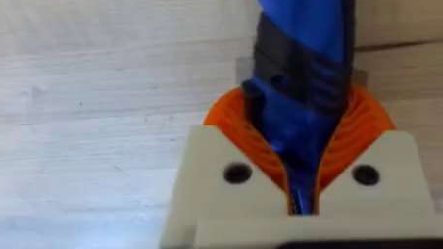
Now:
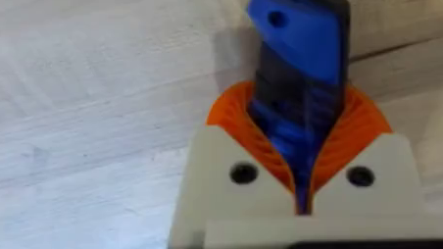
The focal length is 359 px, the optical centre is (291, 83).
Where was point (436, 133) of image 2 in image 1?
[440, 145]
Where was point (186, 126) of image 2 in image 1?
[182, 91]
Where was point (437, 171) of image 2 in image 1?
[436, 185]
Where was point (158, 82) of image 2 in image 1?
[160, 40]
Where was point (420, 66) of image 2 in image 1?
[433, 68]
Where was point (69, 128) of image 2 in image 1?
[68, 73]
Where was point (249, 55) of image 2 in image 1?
[254, 27]
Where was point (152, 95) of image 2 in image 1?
[152, 53]
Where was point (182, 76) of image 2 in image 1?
[184, 38]
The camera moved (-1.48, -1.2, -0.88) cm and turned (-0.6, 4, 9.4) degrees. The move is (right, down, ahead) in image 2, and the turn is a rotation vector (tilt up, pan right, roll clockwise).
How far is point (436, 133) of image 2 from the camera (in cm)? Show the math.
In image 1: (440, 145)
Lens distortion: small
Without the rotation = (440, 145) rotated by (0.6, -4, -9.4) degrees = (419, 117)
Disparity in x = 419 - 436 = -17 px
Pixels from centre = 419 - 291 = 128 px
Depth = (focal length * move right - pixels from centre * move ahead) / disparity = (359 * (-1.48) - 128 * (-0.88)) / (-17) = (-531.32 - (-112.64)) / (-17) = -418.68 / (-17) = 24.6 cm
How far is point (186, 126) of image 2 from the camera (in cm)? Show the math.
In image 1: (182, 91)
Lens distortion: small
Without the rotation = (182, 91) rotated by (0.6, -4, -9.4) degrees = (157, 108)
Disparity in x = 157 - 186 = -29 px
Pixels from centre = 157 - 291 = -134 px
Depth = (focal length * move right - pixels from centre * move ahead) / disparity = (359 * (-1.48) - (-134) * (-0.88)) / (-29) = (-531.32 - 117.92) / (-29) = -649.24 / (-29) = 22.4 cm
